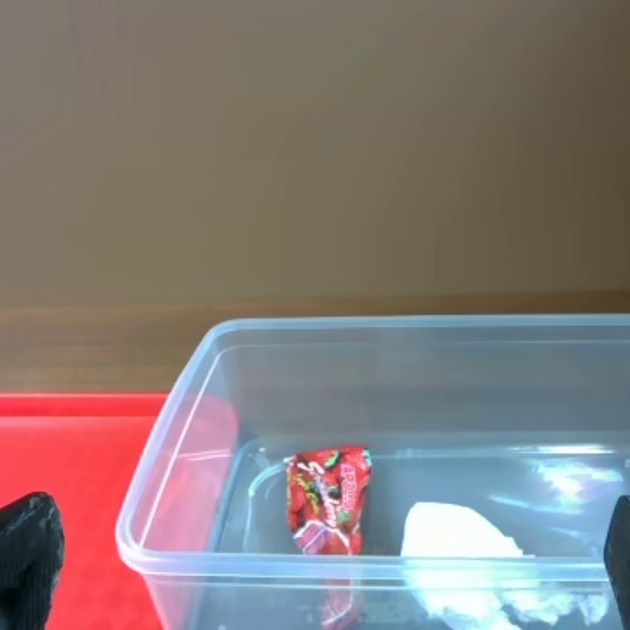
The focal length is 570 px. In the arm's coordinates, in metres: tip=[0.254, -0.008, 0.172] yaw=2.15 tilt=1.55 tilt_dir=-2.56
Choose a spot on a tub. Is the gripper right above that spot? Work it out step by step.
Tub: at (156, 508)
Spot straight below the gripper: below the picture
Gap right in the picture ≈ -0.073 m
Gap up in the picture ≈ 0.098 m
Picture right, in the arm's axes = (cos(yaw), sin(yaw)) = (cos(2.15), sin(2.15)) = (-0.547, 0.837)
Picture up, in the arm's axes = (-sin(yaw), cos(yaw)) = (-0.837, -0.547)
Move = gap right × picture right + gap up × picture up = -0.073 × (-0.547, 0.837) + 0.098 × (-0.837, -0.547) = (-0.042, -0.115) m
Goal = tip + move = (0.254, -0.008) + (-0.042, -0.115) = (0.212, -0.123) m
Length of the move = √((-0.042)² + (-0.115)²) = 0.122 m
Lined up (within 0.02 m)? 0.122 ≥ 0.02, so no
